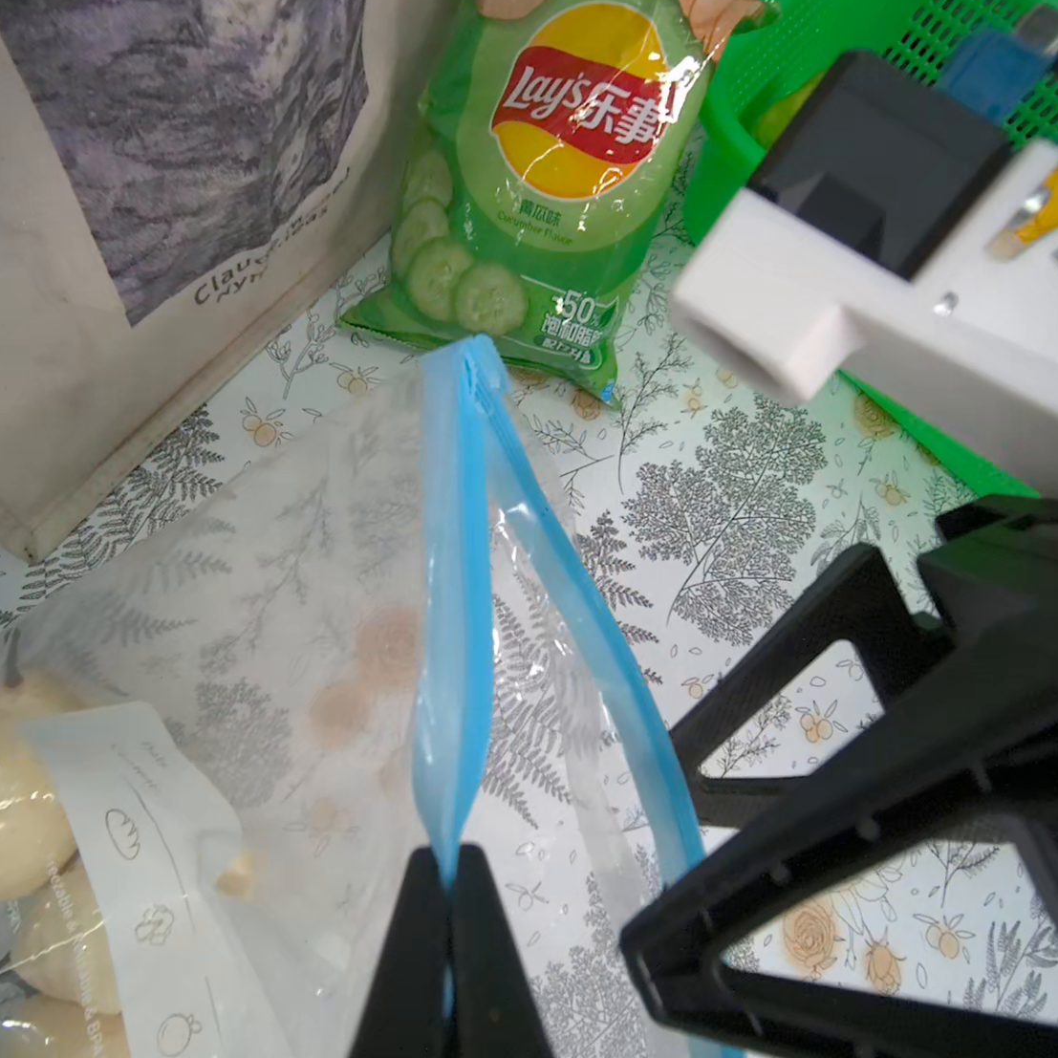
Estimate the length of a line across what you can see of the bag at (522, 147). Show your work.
Actual size ≈ 12.5 cm
Edges: (421, 110), (663, 200)
Size in the image = √((663 - 421)² + (200 - 110)²) = 258 px
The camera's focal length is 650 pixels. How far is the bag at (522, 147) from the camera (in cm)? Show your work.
Depth = focal length × actual size / size in the image = 650 × 12.5 / 258 = 31.5 cm
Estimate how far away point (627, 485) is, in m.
0.369
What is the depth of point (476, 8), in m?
0.290
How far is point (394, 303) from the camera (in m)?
0.339
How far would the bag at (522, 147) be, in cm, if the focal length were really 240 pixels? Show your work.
Depth = focal length × actual size / size in the image = 240 × 12.5 / 258 = 11.6 cm
